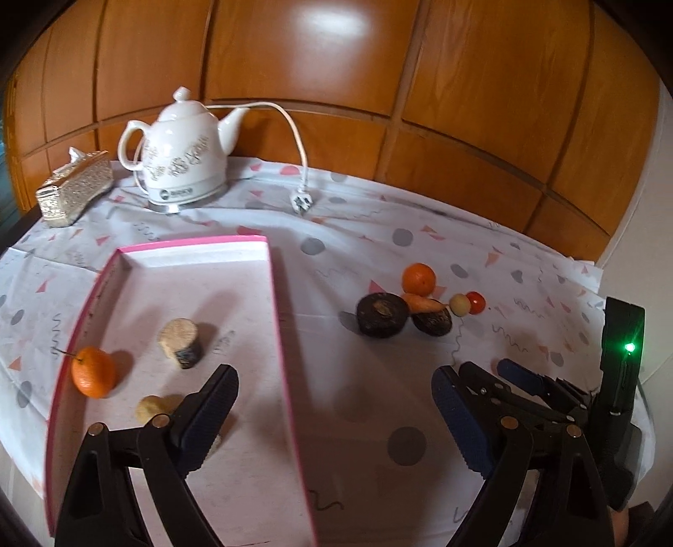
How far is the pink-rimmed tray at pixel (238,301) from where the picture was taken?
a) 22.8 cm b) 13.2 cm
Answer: a) 22.8 cm
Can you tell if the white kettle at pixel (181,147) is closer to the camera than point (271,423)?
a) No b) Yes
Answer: a) No
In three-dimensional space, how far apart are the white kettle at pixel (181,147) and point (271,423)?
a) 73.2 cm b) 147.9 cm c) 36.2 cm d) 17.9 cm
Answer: c) 36.2 cm
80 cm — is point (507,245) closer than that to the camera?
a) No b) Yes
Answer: b) Yes
